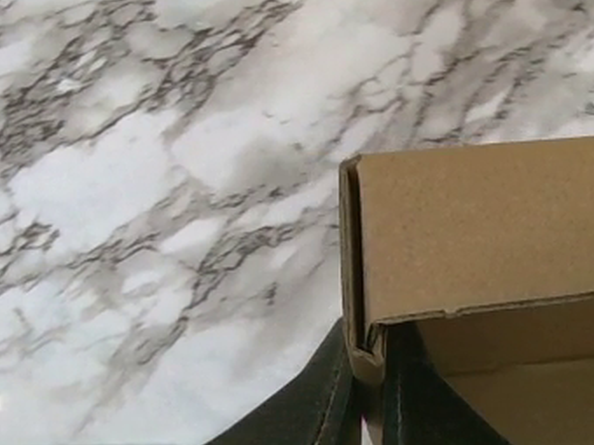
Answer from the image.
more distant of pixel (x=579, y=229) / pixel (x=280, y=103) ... Pixel (x=280, y=103).
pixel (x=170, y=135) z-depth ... 25.9 cm.
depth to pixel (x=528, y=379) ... 19.3 cm.
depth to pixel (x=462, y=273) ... 9.1 cm.
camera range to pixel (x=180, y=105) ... 26.2 cm.
